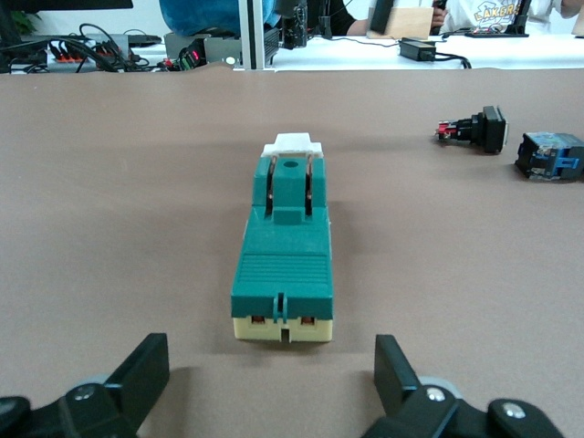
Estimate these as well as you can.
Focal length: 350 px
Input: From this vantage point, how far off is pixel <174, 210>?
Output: About 25.5 centimetres.
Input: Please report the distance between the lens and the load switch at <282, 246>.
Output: Around 16.8 centimetres.
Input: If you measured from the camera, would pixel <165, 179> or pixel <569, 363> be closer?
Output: Pixel <569, 363> is closer to the camera.
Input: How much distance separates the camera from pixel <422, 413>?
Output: Around 9.7 centimetres.
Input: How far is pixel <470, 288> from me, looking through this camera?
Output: Approximately 18.8 centimetres.
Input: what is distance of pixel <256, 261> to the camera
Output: It's 15.9 centimetres away.
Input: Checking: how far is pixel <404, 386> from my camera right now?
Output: 11.4 centimetres.
